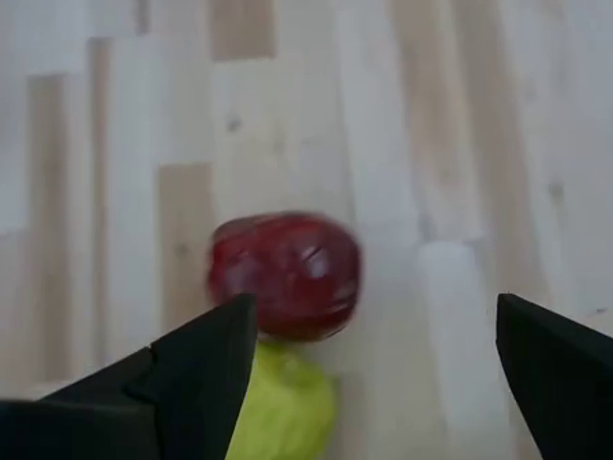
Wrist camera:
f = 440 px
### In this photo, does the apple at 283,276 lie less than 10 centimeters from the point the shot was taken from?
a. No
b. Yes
a

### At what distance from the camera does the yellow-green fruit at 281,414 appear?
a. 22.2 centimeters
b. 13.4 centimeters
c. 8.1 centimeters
a

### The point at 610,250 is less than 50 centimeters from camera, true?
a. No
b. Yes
b

